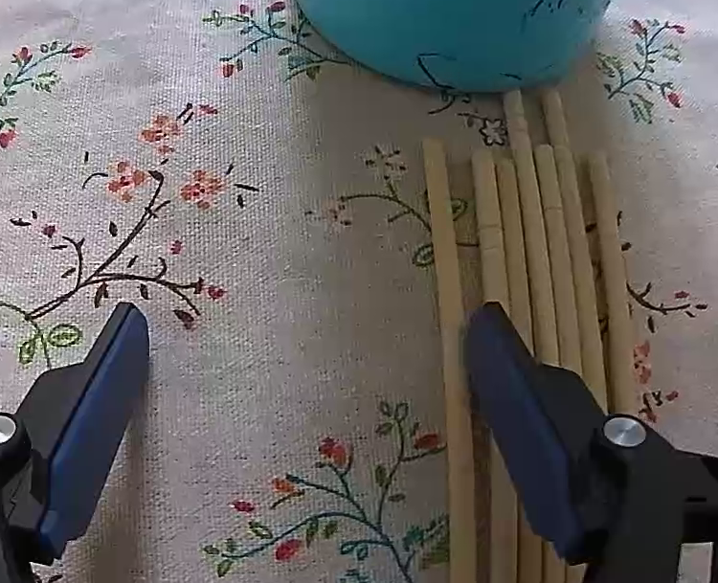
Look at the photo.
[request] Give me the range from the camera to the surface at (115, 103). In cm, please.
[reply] Roughly 13.7 cm.
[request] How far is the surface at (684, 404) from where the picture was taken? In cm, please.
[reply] 12.8 cm or so.
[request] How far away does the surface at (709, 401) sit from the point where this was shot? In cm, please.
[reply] The surface at (709, 401) sits about 12.8 cm away.
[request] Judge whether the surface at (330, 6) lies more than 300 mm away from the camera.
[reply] no
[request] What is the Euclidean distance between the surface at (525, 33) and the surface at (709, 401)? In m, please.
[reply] Roughly 0.102 m in a straight line.
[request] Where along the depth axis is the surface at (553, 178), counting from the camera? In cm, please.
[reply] About 14.3 cm.
